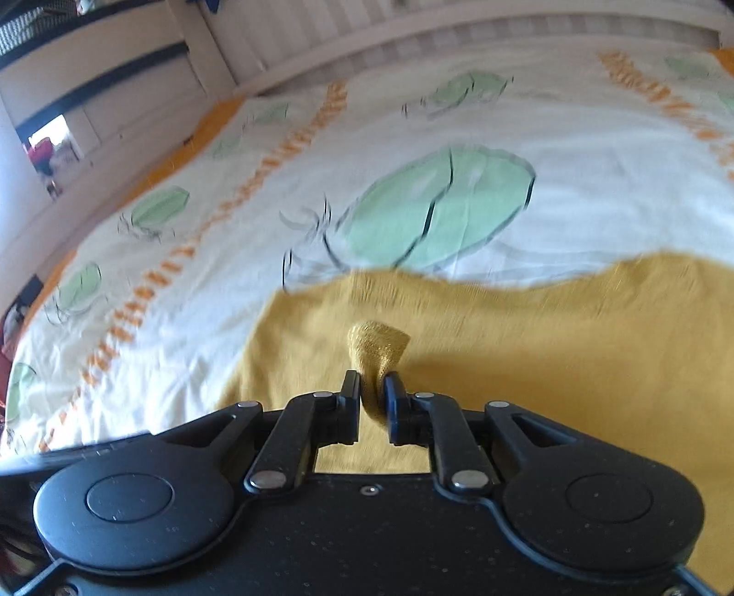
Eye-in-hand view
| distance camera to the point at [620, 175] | 27.8cm |
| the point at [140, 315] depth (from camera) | 44.6cm |
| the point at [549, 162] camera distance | 34.1cm |
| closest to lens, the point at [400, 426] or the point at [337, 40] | the point at [400, 426] |
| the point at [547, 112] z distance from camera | 44.4cm |
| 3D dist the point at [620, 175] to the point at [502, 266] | 19.6cm |
